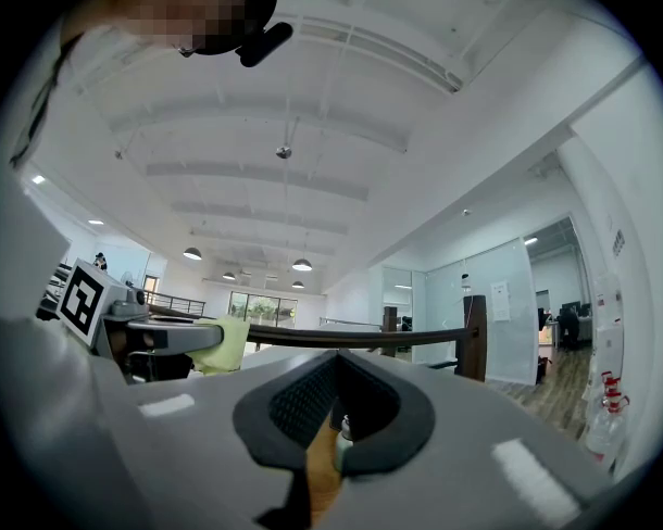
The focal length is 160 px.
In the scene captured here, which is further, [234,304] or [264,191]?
[234,304]

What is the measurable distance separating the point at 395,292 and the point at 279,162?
162.55 inches

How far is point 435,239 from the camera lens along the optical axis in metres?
3.894

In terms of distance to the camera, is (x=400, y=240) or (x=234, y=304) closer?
(x=400, y=240)

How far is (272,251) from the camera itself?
19.997 ft

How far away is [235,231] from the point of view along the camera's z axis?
528.2 centimetres

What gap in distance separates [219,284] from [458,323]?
7955 millimetres

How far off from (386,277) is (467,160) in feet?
10.859

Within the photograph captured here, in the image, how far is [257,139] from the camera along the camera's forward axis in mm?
2475

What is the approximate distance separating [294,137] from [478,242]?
13.383ft

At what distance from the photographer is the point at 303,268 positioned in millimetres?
4377

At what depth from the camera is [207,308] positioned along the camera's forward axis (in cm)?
560.1

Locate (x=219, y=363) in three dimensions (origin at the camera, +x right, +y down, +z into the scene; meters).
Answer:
(-0.136, 0.117, 0.157)

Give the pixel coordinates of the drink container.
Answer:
[341, 440]

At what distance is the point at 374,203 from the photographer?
328.8 cm

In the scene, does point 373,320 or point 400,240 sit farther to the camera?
point 373,320

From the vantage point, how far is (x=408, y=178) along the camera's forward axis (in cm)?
217.0

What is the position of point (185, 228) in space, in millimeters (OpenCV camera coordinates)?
(-5226, -1325, 4705)
